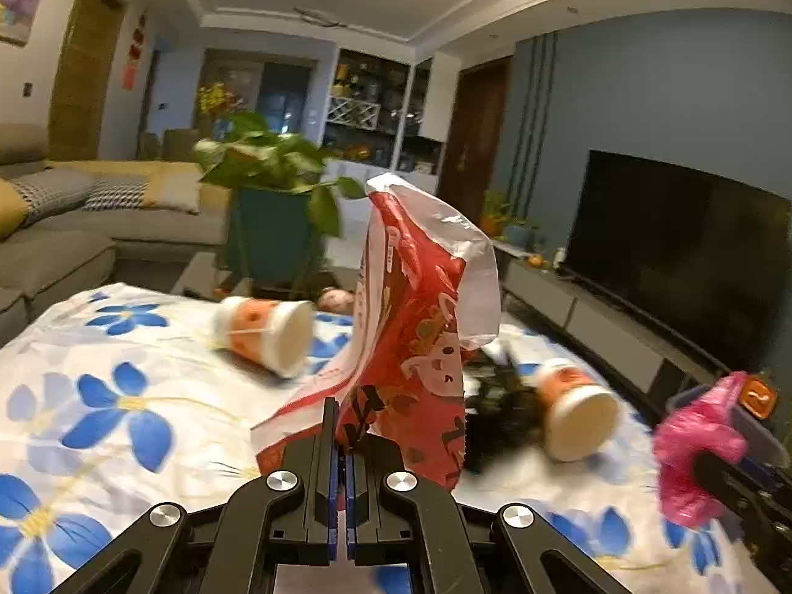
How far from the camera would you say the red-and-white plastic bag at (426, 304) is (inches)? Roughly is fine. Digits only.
4

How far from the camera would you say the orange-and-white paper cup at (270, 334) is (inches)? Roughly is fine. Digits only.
12

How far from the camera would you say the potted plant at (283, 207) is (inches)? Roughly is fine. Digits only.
21

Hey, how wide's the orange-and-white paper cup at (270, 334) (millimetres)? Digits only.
56

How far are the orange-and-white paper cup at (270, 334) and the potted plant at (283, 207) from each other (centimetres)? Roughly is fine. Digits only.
29

